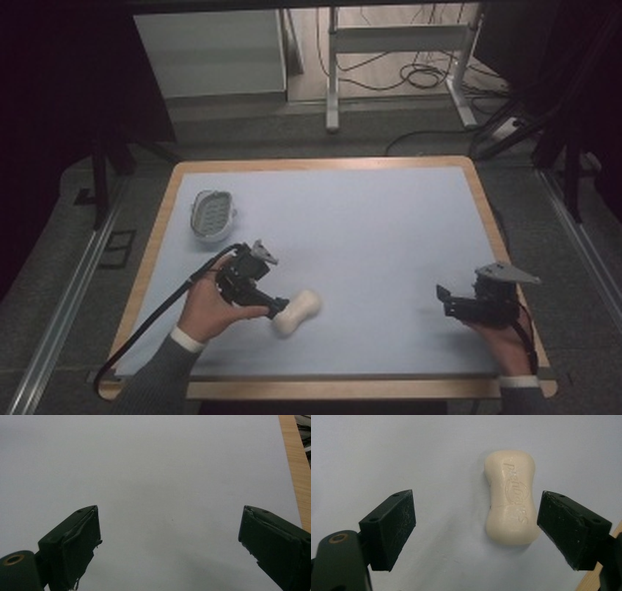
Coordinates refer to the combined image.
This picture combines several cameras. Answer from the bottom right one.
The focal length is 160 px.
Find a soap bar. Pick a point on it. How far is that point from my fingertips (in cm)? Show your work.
Where the fingertips would meet: at (473, 496), depth: about 10.8 cm
Soap bar: at (510, 498), depth: about 14.4 cm
Ahead = object depth - fingertip depth = 14.4 - 10.8 = 3.6 cm
Right of the fingertips: about 3.5 cm
Down from the fingertips: about 0.0 cm
Straight-line distance = sqrt(ahead^2 + right^2 + down^2) = sqrt(3.6^2 + 3.5^2 + 0.0^2) = 5.0 cm
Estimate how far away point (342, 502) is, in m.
0.171
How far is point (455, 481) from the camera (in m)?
0.178
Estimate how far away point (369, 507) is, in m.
0.170
